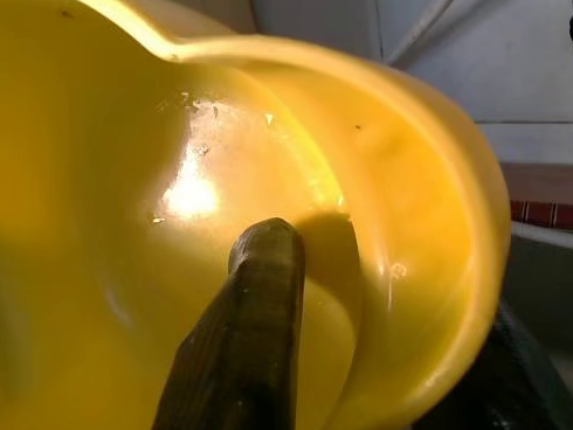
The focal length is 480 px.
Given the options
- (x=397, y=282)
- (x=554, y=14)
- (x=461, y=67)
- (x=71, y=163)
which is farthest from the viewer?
(x=461, y=67)

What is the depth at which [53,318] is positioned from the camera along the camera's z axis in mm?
141

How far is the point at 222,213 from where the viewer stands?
126mm

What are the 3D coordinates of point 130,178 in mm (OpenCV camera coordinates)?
(-44, -10, 132)

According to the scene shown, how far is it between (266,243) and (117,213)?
0.066 meters

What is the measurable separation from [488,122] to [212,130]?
1.082 feet

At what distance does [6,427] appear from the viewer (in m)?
0.131

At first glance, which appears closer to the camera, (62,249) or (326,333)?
(326,333)

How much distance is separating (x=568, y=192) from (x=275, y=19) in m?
0.291

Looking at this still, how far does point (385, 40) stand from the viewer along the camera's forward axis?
0.389 metres

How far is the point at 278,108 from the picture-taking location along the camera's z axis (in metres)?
0.104

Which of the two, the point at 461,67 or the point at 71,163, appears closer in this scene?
the point at 71,163

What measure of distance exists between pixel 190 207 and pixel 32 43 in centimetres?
5.6

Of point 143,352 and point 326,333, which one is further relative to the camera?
point 143,352

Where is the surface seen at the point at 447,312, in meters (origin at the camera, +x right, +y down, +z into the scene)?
(0.021, 0.013, 0.060)

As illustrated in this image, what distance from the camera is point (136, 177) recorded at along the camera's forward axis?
5.19 inches

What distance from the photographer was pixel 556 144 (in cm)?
36.8

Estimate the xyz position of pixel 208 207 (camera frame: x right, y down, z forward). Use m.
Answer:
(-0.021, -0.002, 0.128)

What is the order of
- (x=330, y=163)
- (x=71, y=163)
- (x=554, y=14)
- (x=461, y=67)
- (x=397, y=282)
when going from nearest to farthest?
(x=397, y=282), (x=330, y=163), (x=71, y=163), (x=554, y=14), (x=461, y=67)

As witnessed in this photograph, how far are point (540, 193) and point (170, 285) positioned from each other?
12.30 inches

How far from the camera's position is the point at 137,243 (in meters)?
0.140

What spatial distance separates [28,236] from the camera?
135mm

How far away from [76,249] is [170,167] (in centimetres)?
3.9
